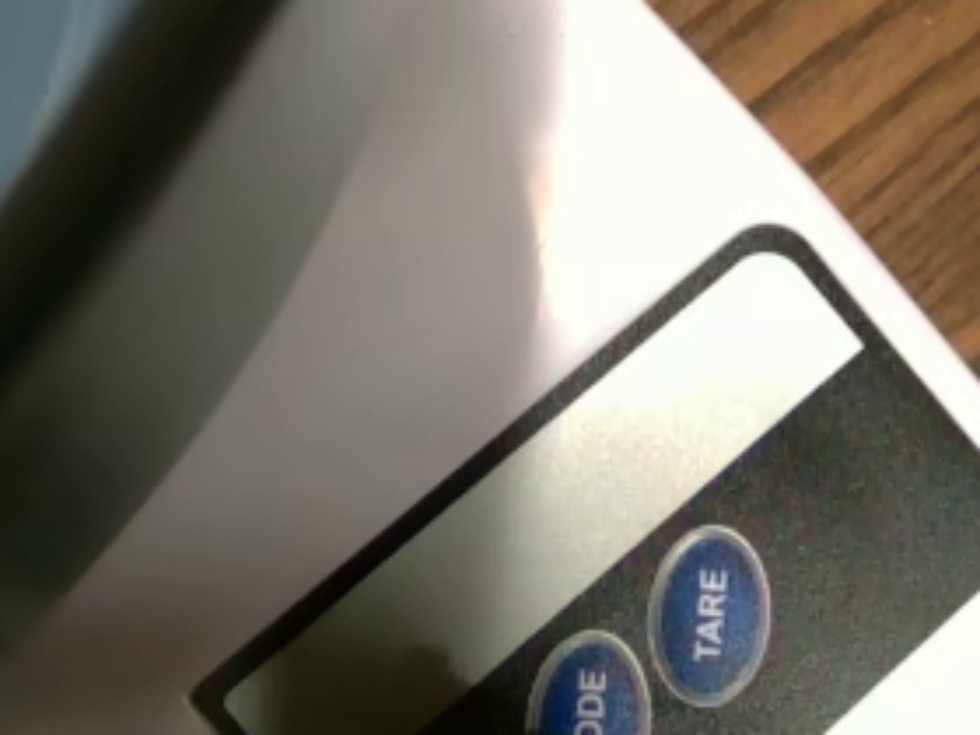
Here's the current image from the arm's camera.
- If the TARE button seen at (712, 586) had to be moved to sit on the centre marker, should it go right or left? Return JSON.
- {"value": "left"}
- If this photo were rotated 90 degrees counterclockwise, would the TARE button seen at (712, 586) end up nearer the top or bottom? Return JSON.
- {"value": "top"}
